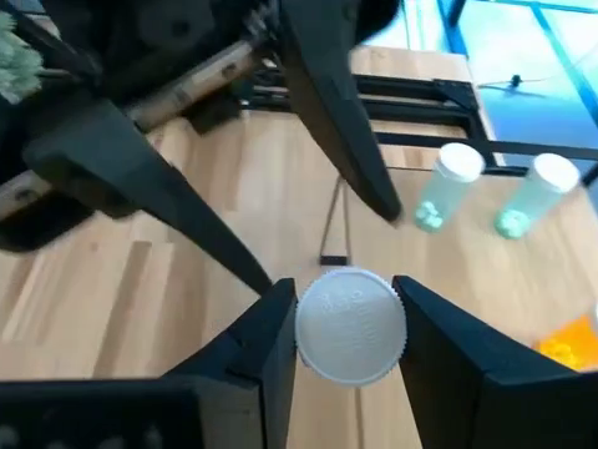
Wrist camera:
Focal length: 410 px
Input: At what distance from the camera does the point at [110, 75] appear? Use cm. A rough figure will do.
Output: Roughly 14 cm
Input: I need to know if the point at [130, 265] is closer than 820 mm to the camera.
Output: Yes
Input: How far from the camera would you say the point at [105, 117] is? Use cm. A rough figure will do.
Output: Roughly 13 cm
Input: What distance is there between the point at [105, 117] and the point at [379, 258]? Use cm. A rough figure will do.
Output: Roughly 19 cm
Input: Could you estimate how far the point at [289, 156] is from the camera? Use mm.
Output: Roughly 516 mm
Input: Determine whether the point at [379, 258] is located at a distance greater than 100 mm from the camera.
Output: Yes
